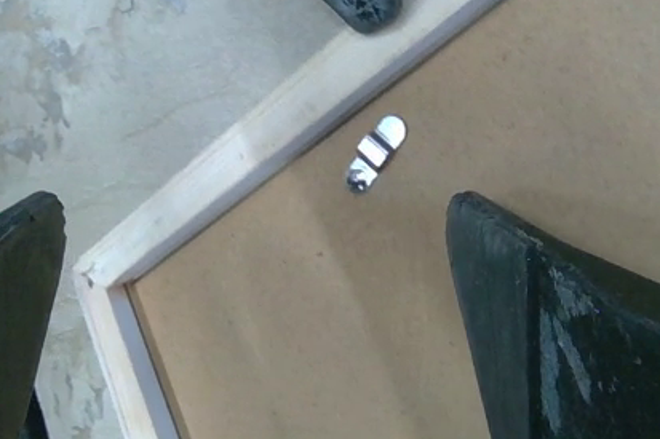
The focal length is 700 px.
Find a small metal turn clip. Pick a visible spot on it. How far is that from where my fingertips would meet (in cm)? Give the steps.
Where the fingertips would meet: pixel (254, 205), depth: about 15.0 cm
Small metal turn clip: pixel (377, 146), depth: about 17.2 cm
Ahead = object depth - fingertip depth = 17.2 - 15.0 = 2.2 cm
Right of the fingertips: about 3.0 cm
Down from the fingertips: about -1.2 cm
Straight-line distance = sqrt(ahead^2 + right^2 + down^2) = sqrt(2.2^2 + 3.0^2 + (-1.2)^2) = 3.9 cm
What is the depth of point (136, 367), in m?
0.215
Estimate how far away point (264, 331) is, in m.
0.194
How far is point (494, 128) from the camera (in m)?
0.155
